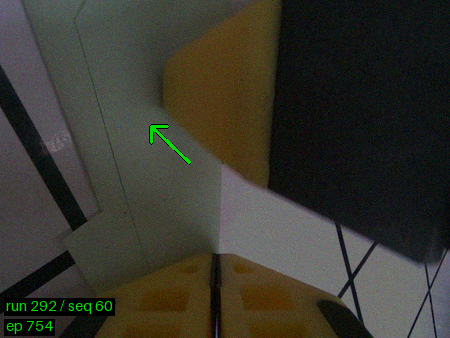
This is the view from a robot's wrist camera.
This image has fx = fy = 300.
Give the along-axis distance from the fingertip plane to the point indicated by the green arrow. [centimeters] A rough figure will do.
1 cm
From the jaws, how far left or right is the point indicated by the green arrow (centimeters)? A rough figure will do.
2 cm to the left
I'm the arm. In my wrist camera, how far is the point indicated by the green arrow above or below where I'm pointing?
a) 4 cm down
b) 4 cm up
b) 4 cm up
